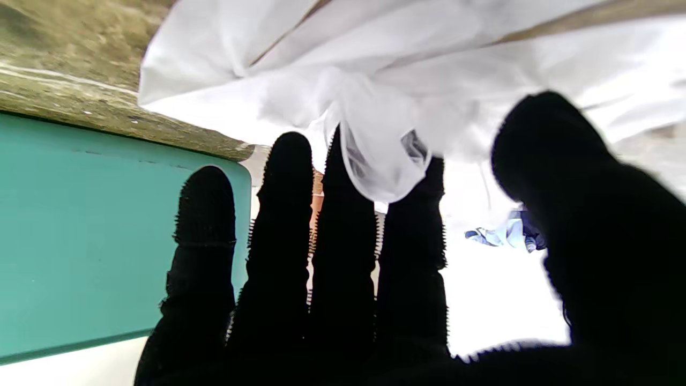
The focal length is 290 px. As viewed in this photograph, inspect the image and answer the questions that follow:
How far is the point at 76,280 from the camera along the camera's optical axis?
191 millimetres

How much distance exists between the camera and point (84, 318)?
19.3 cm

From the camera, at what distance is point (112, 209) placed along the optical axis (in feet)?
0.683

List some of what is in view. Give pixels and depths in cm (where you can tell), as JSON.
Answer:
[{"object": "teal container", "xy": [80, 242], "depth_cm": 19.4}, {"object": "white gloves", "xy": [375, 80]}]

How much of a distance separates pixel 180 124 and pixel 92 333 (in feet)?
0.507

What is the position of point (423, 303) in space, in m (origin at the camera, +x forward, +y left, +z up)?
(0.095, -0.029, -0.036)

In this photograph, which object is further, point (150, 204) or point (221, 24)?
point (150, 204)

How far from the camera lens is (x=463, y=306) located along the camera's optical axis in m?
1.171

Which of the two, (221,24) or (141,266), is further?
(141,266)

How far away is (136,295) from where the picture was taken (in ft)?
0.707

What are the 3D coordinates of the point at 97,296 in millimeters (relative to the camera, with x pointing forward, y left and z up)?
(199, 162, -72)

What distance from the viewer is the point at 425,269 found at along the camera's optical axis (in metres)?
0.100

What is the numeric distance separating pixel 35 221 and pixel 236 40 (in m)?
0.190

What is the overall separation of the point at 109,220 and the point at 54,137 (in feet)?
0.205

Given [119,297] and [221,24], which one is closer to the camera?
[221,24]

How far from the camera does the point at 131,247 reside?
0.215 meters

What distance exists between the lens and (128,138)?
0.217m

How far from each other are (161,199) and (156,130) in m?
0.060
